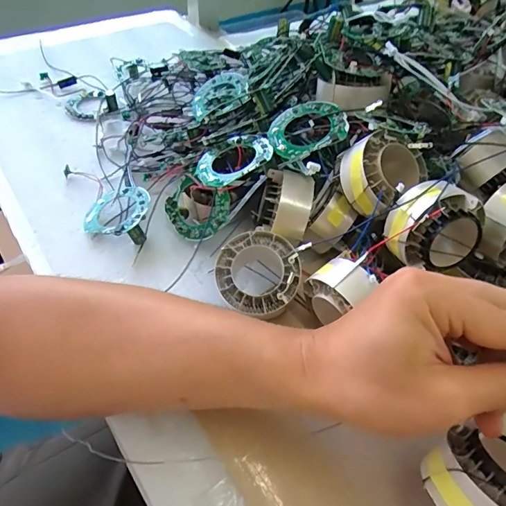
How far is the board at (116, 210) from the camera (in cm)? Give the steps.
Edge pixels: (87, 211), (147, 211)
True size ≈ 5.6 cm
Apparent size = 147 - 87 = 60 px
Focal length ≈ 420 px
Distance from the camera = focal length * true size / apparent size = 420 * 5.6 / 60 = 39.2 cm
